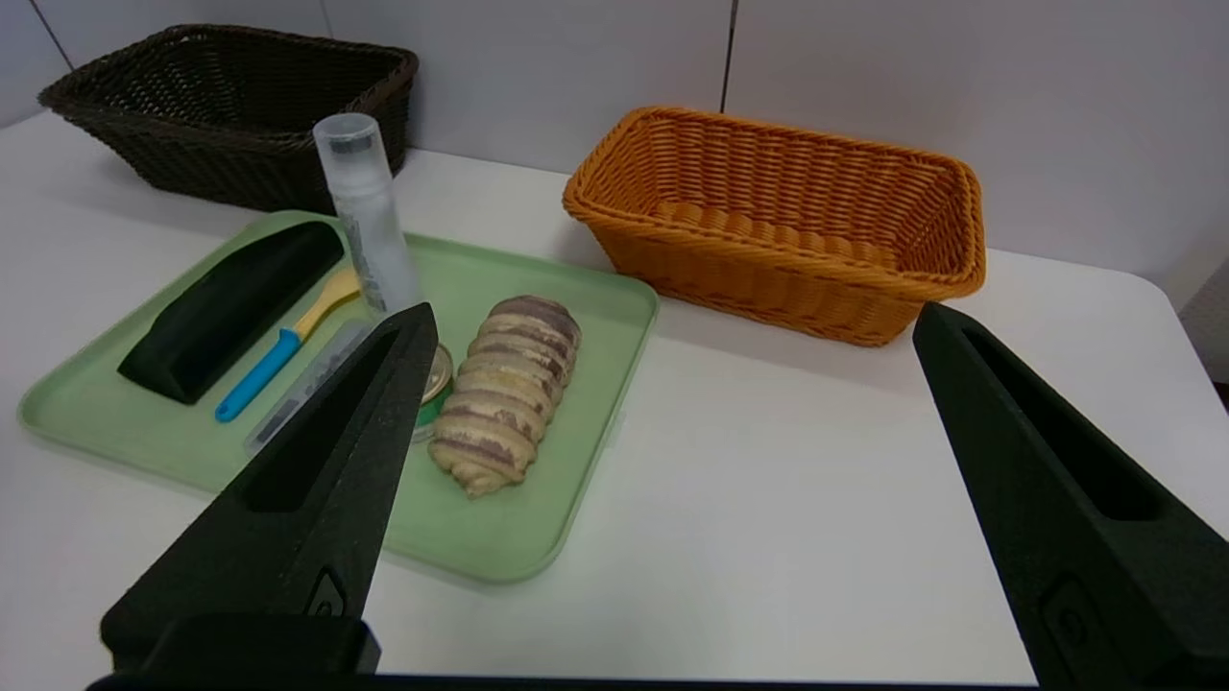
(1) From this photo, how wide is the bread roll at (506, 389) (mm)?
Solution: Just about 67 millimeters.
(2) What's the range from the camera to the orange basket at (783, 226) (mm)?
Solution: It's roughly 575 millimeters from the lens.
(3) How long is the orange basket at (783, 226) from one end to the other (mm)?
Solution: Looks like 286 millimeters.
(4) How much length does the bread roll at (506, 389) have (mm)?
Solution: It comes to about 136 millimeters.
